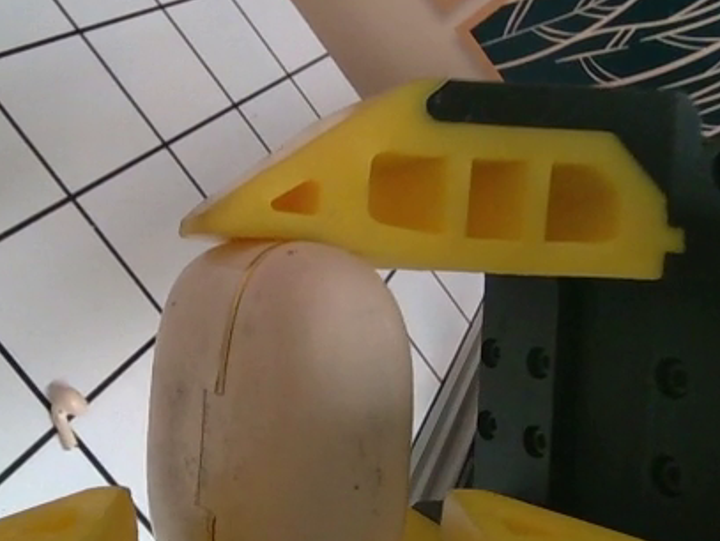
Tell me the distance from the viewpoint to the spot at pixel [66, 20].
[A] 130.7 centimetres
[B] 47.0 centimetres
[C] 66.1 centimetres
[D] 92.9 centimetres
[B] 47.0 centimetres
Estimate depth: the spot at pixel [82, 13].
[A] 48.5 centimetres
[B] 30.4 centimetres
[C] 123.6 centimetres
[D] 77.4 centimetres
[A] 48.5 centimetres
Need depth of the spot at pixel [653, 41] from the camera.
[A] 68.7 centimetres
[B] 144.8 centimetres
[A] 68.7 centimetres
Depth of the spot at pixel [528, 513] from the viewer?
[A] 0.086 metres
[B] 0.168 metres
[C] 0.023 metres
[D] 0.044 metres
[A] 0.086 metres
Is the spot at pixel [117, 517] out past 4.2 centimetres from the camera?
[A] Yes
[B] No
[A] Yes
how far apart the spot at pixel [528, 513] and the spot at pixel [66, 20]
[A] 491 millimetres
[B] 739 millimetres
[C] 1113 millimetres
[A] 491 millimetres
